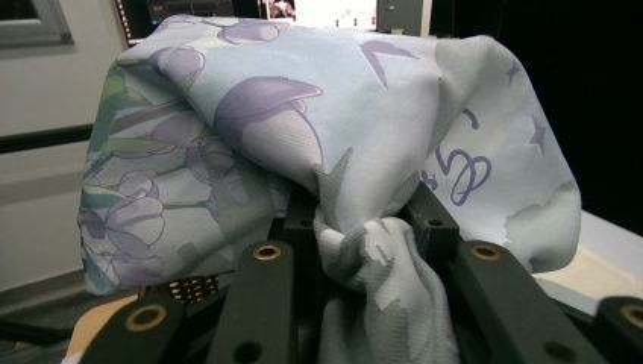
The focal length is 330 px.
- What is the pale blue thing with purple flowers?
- A piece of printed cloth
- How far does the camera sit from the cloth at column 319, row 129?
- About 8.5 cm.
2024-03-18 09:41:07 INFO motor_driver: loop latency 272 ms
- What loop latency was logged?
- The logged loop latency was 272 ms.
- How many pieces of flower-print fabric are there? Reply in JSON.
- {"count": 1}
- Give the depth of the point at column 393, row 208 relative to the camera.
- About 8.7 cm.
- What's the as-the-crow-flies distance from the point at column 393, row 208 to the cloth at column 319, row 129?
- About 2.8 cm.
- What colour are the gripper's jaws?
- The gripper's jaws are black.
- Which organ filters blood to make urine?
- The kidney
